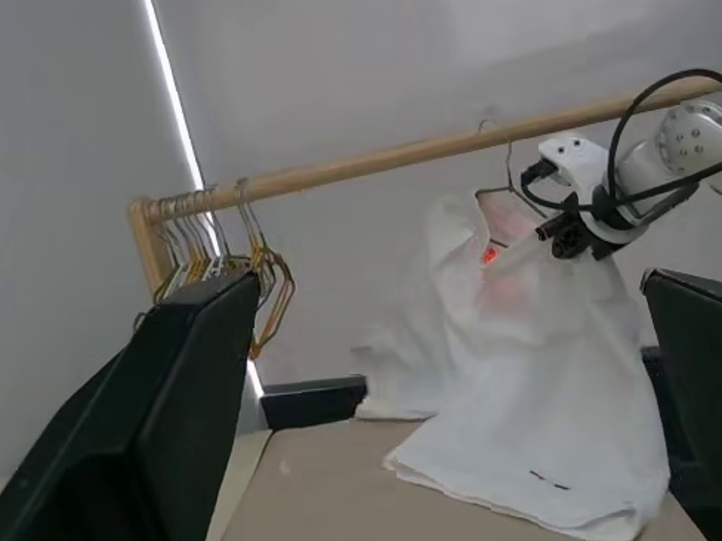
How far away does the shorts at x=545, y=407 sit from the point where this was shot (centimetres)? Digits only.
59.4
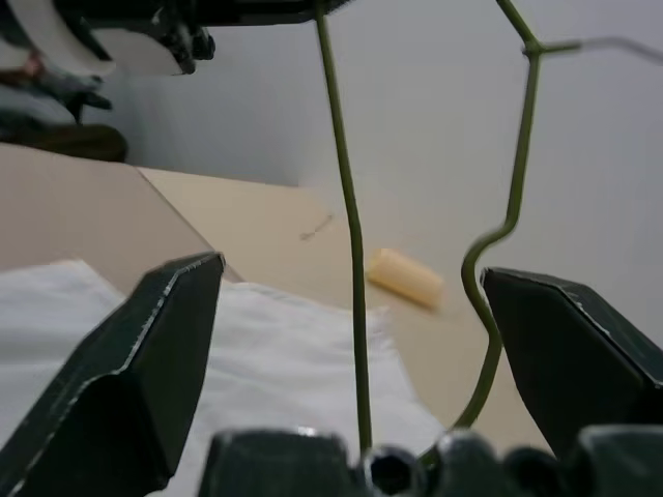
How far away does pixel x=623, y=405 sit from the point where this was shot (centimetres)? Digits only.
6.0
